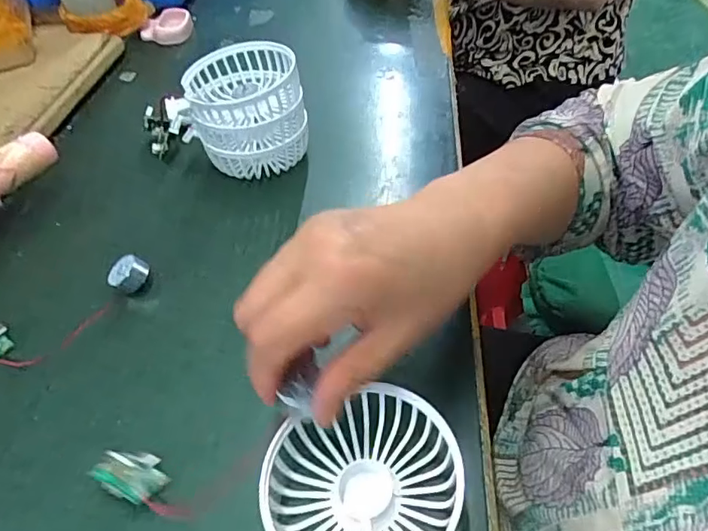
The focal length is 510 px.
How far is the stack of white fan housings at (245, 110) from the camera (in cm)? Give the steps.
Opposite edges: (166, 110), (306, 110)
Physical span ≈ 11.9 cm
Apparent span = 306 - 166 = 140 px
Distance from the camera = focal length × physical span / apparent span = 510 × 11.9 / 140 = 43.4 cm
